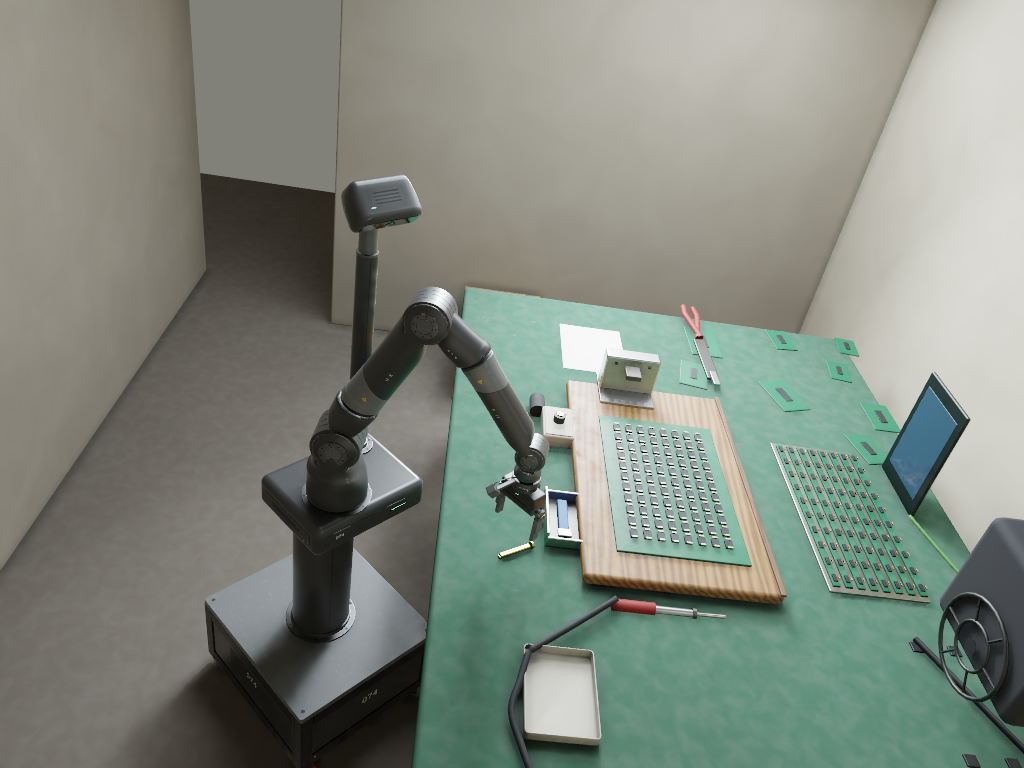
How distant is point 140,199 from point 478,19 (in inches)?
62.95

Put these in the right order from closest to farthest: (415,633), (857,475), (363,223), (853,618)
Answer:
(363,223), (853,618), (415,633), (857,475)

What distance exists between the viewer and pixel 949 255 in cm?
302.8

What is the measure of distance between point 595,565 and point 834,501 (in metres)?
0.85

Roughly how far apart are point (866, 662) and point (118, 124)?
10.211 feet

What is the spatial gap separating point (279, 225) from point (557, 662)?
3.90 m

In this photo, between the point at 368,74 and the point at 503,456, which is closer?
the point at 503,456

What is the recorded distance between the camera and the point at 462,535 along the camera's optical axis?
2.13m

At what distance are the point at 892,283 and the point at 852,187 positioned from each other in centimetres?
63.3

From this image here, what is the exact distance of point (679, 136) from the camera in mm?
3666

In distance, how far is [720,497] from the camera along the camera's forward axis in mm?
2338

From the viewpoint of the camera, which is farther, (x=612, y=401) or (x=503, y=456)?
(x=612, y=401)

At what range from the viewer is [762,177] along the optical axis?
3.77 metres

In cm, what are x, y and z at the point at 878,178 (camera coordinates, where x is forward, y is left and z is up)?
(362.9, -162.1, 90.9)

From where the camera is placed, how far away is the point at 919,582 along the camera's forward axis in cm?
222.5

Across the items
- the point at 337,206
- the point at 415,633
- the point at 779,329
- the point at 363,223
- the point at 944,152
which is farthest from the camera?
the point at 779,329

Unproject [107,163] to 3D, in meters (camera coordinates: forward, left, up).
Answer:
(3.087, 1.522, 0.829)

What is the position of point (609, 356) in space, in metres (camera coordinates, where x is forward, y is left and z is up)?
(2.621, -0.311, 0.088)

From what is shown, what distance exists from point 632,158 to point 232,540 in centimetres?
235.0

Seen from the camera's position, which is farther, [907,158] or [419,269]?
[419,269]

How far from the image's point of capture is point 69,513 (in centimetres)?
294.1

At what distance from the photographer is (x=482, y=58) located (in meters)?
3.48

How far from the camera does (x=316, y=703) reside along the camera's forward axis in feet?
7.08
